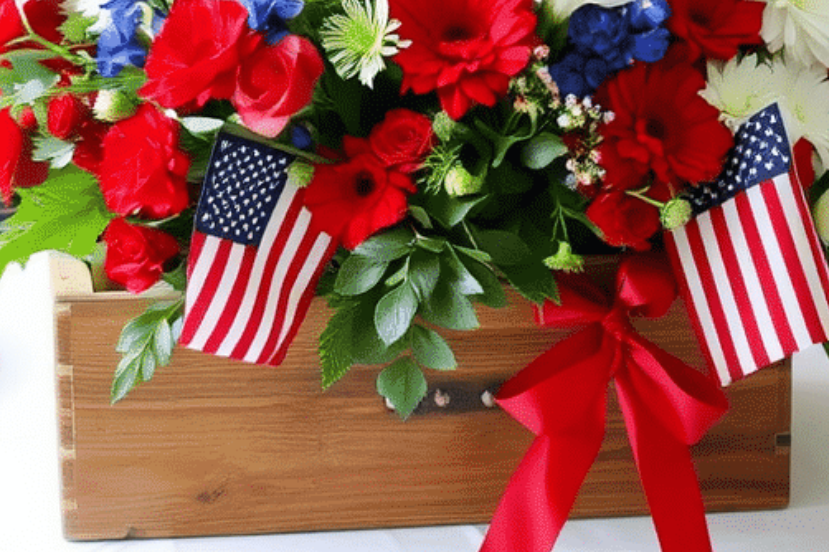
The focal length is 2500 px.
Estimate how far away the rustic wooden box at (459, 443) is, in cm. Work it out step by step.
Opposite edges: (56, 397), (788, 397)
True size: about 34.6 cm
Size in the image = 788 - 56 = 732 px
Depth = focal length * true size / size in the image = 2500 * 34.6 / 732 = 118.2 cm
